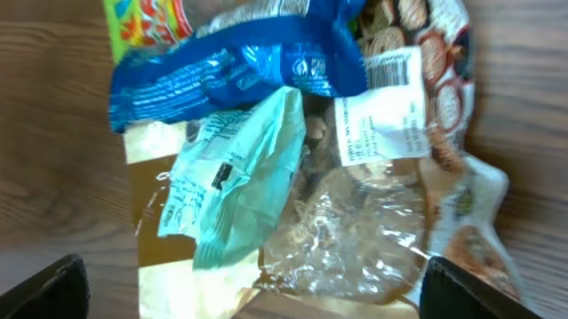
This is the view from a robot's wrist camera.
- TCP centering move for the blue packet seen at (278, 43): Right: 0.4 inches / up: 1.0 inches.
- required lateral move for the white barcode label seen at (382, 135): Right.
- the teal packet seen at (234, 170) distance (gripper tips): 3.1 inches.
- the white barcode label seen at (382, 135) approach depth from fingertips: 3.8 inches.
